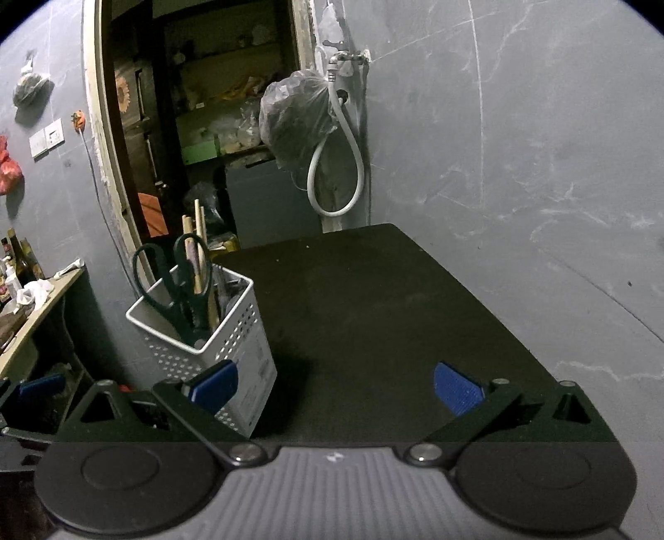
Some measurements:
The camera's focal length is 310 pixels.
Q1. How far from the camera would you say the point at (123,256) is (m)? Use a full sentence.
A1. The distance between the camera and the point at (123,256) comes out to 0.913 meters.

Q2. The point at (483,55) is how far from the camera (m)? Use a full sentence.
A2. The point at (483,55) is at a depth of 0.296 meters.

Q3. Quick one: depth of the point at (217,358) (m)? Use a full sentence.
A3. Measured from the camera, the point at (217,358) is 0.258 meters away.

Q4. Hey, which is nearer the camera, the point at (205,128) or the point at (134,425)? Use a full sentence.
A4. The nearer to the camera, of the point at (205,128) and the point at (134,425), is the point at (134,425).

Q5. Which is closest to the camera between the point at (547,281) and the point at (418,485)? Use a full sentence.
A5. For the point at (547,281) versus the point at (418,485), closer to the camera is the point at (418,485).

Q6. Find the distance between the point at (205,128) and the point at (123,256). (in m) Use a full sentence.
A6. From the point at (205,128) to the point at (123,256) it is 1.405 meters.

